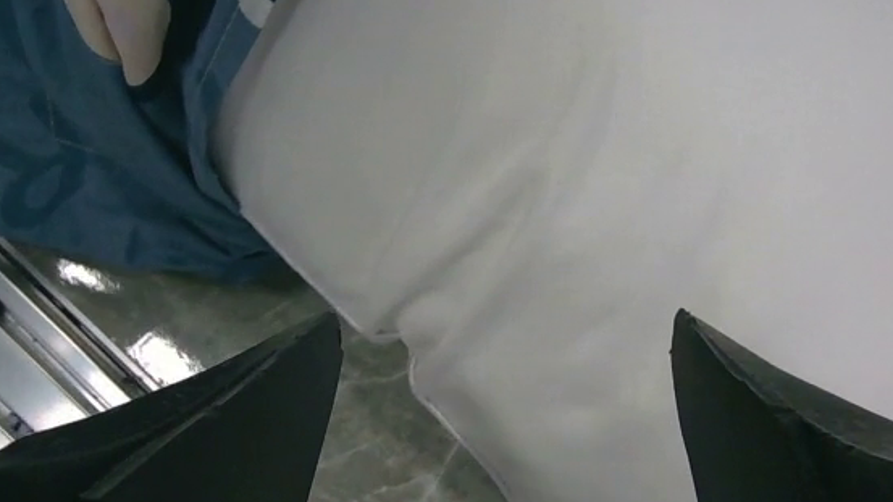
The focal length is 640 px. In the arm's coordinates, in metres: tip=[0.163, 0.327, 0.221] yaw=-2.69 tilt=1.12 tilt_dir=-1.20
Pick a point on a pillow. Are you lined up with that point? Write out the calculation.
Pillow: pixel (549, 108)
Spot straight below the gripper: (479, 351)
Error right in the image: about 0.019 m
Error up in the image: about 0.074 m
Image right, in the arm's axes = (cos(yaw), sin(yaw)) = (cos(-2.69), sin(-2.69)) = (-0.900, -0.436)
Image up, in the arm's axes = (-sin(yaw), cos(yaw)) = (0.436, -0.900)
Move = error right * image right + error up * image up = 0.019 * (-0.900, -0.436) + 0.074 * (0.436, -0.900) = (0.015, -0.075) m
New position = tip + move = (0.163, 0.327) + (0.015, -0.075) = (0.178, 0.252) m
Distance to move = sqrt(0.015^2 + (-0.075)^2) = 0.076 m
Lined up (within 0.02 m)? 0.076 >= 0.02, so no
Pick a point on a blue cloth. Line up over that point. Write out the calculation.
Blue cloth: pixel (109, 181)
Spot straight below the gripper: (479, 351)
Error right in the image: about -0.169 m
Error up in the image: about 0.085 m
Image right, in the arm's axes = (cos(yaw), sin(yaw)) = (cos(-2.69), sin(-2.69)) = (-0.900, -0.436)
Image up, in the arm's axes = (-sin(yaw), cos(yaw)) = (0.436, -0.900)
Move = error right * image right + error up * image up = -0.169 * (-0.900, -0.436) + 0.085 * (0.436, -0.900) = (0.189, -0.003) m
New position = tip + move = (0.163, 0.327) + (0.189, -0.003) = (0.352, 0.324) m
Distance to move = sqrt(0.189^2 + (-0.003)^2) = 0.189 m
Already lined up (within 0.02 m)? 0.189 >= 0.02, so no
